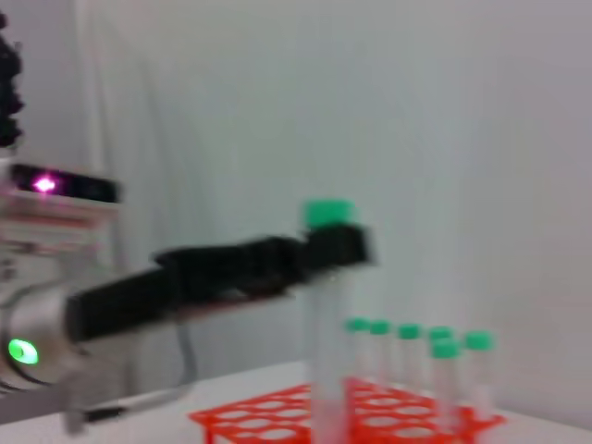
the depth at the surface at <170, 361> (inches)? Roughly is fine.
49
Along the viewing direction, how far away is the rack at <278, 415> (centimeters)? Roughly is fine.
48
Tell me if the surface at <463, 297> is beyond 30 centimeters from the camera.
Yes
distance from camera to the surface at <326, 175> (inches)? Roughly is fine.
32
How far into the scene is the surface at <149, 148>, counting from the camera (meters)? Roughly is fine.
1.28
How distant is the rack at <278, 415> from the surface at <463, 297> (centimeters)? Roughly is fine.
28
